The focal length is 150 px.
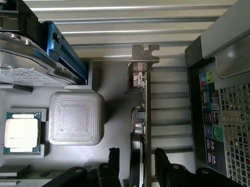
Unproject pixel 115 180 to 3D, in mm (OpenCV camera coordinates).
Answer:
(-5, 48, 86)

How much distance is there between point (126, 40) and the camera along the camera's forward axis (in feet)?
0.78

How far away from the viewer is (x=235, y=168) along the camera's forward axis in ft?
0.51

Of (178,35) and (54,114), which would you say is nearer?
(54,114)

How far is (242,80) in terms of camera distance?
0.14 metres

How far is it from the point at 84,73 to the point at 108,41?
0.08m

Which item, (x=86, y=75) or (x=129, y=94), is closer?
(x=86, y=75)

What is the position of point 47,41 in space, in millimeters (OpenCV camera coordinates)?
(-48, -34, 95)

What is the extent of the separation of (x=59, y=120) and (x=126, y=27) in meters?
0.20

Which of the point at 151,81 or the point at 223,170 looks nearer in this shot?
the point at 223,170

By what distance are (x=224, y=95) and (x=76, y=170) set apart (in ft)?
0.54

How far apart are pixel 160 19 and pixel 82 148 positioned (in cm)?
23.0

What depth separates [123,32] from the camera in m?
0.24

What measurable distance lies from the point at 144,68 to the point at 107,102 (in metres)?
0.11

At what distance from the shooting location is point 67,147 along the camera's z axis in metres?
0.21

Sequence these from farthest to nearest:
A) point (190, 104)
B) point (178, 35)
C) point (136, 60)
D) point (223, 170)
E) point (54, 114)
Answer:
point (178, 35) → point (190, 104) → point (223, 170) → point (136, 60) → point (54, 114)

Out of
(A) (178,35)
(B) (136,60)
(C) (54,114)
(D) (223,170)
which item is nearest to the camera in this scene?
(C) (54,114)

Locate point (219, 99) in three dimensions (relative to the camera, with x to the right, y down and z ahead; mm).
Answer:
(109, 5, 176)

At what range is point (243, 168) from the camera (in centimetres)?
14.6

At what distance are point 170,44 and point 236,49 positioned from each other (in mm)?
101

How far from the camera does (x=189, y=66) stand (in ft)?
0.70

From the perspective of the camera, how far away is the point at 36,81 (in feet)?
0.56

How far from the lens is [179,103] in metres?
0.23
